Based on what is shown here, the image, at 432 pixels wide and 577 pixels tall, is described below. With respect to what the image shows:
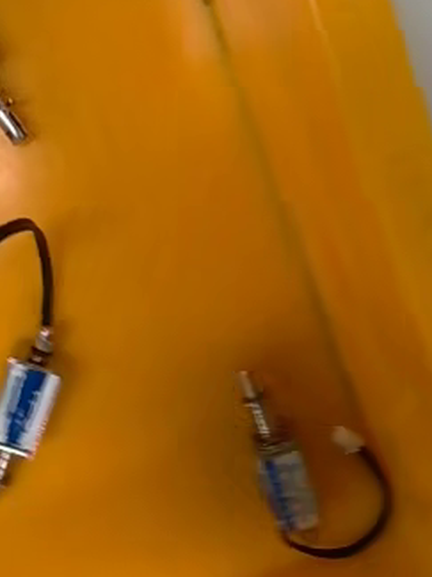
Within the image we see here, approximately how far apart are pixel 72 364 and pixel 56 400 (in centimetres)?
1.2

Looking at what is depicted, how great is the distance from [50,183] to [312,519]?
0.126 meters

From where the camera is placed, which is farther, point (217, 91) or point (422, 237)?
point (217, 91)

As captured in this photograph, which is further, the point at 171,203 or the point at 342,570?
the point at 342,570

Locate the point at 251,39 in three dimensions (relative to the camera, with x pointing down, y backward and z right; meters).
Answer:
(-0.065, -0.185, 0.009)

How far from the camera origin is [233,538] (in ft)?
0.744

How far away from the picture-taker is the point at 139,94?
196 mm

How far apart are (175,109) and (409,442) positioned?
11.2 cm

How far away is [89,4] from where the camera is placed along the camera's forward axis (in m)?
0.190

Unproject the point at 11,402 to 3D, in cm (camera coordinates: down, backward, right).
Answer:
(3.2, -19.3, -5.8)

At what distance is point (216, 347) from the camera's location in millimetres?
214

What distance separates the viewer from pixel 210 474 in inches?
8.72

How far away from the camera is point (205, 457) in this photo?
220 millimetres

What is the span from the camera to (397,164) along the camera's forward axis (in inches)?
5.68

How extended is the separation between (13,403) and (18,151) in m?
0.072

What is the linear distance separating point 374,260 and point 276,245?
5.4 cm

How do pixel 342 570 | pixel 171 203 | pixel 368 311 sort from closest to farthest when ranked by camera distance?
pixel 368 311
pixel 171 203
pixel 342 570

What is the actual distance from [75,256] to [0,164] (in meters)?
0.034

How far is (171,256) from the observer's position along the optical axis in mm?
206

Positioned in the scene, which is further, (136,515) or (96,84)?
(136,515)

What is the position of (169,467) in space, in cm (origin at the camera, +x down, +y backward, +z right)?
(5.7, -21.9, -1.5)

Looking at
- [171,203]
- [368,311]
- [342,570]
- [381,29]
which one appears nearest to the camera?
[381,29]

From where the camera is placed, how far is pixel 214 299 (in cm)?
21.1
